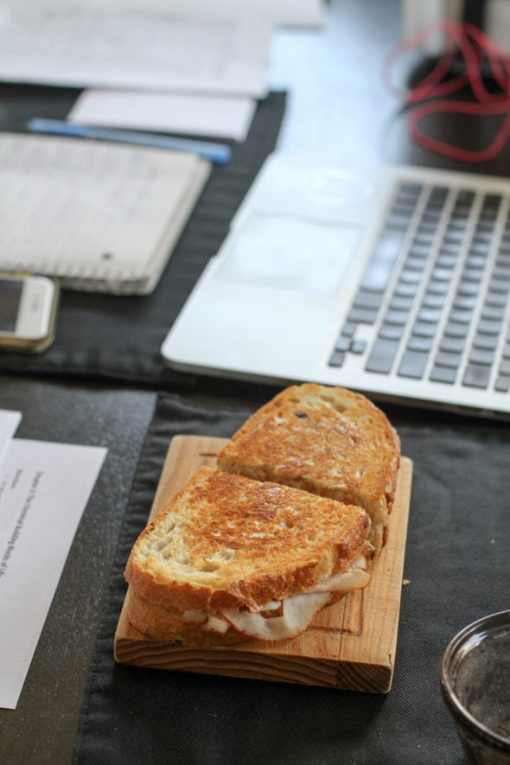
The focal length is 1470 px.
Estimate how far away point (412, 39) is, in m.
1.18
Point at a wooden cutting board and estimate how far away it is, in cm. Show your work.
Pixel: (332, 630)
Opposite edges: (127, 591), (397, 633)
Size in pixels = √((397 - 127)² + (633 - 591)²) = 273 px
Real size ≈ 12.3 cm
Distance = focal length · real size / size in pixels = 1470 · 12.3 / 273 = 66.2 cm
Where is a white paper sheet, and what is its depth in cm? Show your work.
Pixel: (166, 112)
Opposite edges: (73, 107), (251, 117)
Size in pixels = √((251 - 73)² + (117 - 107)²) = 178 px
Real size ≈ 13.5 cm
Distance = focal length · real size / size in pixels = 1470 · 13.5 / 178 = 111.5 cm
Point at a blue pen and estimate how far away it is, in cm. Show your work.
Pixel: (130, 137)
Opposite edges: (28, 122), (229, 153)
Size in pixels = √((229 - 28)² + (153 - 122)²) = 203 px
Real size ≈ 14.7 cm
Distance = focal length · real size / size in pixels = 1470 · 14.7 / 203 = 106.4 cm
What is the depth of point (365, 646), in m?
0.65
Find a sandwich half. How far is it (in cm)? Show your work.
Pixel: (243, 561)
Opposite edges: (130, 583), (367, 537)
Size in pixels = √((367 - 130)² + (583 - 537)²) = 241 px
Real size ≈ 11.0 cm
Distance = focal length · real size / size in pixels = 1470 · 11.0 / 241 = 67.1 cm
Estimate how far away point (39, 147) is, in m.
1.05
